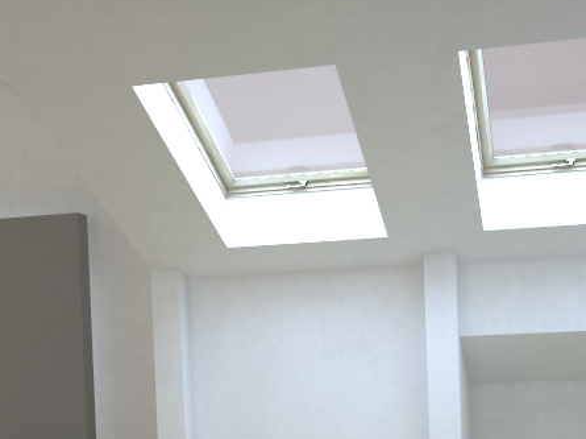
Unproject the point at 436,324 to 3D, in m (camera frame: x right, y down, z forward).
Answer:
(0.92, 0.68, 7.55)

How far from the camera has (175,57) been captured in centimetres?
585

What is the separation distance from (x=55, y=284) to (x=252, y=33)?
152 inches

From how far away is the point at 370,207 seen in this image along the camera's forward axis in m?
7.50

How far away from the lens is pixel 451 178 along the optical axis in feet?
22.3

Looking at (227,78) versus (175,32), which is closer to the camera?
(175,32)

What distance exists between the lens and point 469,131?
6.35m

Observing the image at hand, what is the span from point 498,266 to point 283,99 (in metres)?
1.89

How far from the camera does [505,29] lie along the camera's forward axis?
18.3ft

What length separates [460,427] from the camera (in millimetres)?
7452

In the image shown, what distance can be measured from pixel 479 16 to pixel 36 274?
15.2 feet

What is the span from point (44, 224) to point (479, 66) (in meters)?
3.91

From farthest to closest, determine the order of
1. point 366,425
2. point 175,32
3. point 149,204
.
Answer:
point 366,425, point 149,204, point 175,32

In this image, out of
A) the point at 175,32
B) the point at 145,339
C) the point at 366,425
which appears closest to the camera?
the point at 175,32

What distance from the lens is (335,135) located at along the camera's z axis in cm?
716

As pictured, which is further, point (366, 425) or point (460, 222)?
point (366, 425)

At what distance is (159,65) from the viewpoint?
233 inches

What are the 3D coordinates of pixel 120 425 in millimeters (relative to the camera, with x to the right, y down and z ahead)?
(-1350, 1598, 8994)

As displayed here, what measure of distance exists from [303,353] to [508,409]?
1624 mm

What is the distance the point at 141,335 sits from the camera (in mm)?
9036

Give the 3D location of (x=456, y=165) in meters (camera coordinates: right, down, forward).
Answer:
(0.90, -0.29, 6.66)

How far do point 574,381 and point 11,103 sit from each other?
4861 mm

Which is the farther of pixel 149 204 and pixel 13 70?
pixel 149 204
